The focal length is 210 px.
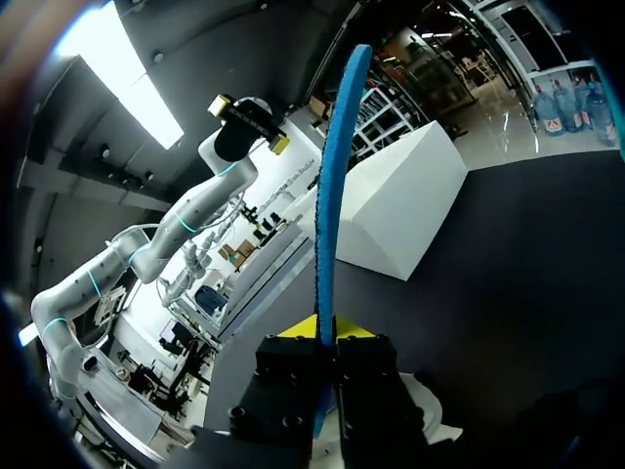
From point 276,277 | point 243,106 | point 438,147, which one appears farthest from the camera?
point 276,277

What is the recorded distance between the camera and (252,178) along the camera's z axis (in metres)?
0.486

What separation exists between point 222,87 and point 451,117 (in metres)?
4.732

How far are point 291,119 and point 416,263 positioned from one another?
514.4cm

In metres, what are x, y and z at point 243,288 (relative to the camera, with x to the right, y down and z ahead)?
(-0.634, 0.365, 1.436)

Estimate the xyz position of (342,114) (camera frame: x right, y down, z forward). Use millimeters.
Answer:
(5, -44, 62)

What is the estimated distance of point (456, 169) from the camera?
35.1 cm

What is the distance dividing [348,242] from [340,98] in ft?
1.051

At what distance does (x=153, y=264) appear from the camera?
41.7cm

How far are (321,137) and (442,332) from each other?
5.119 meters

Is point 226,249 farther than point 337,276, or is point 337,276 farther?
point 226,249

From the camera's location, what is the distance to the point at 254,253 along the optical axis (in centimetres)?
415.6

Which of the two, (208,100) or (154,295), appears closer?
(208,100)

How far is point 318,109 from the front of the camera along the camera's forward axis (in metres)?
4.088

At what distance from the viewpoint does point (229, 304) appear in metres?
1.469

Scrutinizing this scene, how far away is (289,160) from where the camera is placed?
438.5cm

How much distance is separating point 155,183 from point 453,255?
4.812m

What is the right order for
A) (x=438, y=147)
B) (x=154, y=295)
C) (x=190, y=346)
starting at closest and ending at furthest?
(x=438, y=147) → (x=190, y=346) → (x=154, y=295)

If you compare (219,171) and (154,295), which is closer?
(219,171)

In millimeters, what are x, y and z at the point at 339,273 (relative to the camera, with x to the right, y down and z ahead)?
(30, 82, 515)

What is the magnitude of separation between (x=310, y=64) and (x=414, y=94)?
2.092 m

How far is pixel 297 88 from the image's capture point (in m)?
3.563

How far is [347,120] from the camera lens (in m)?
0.063
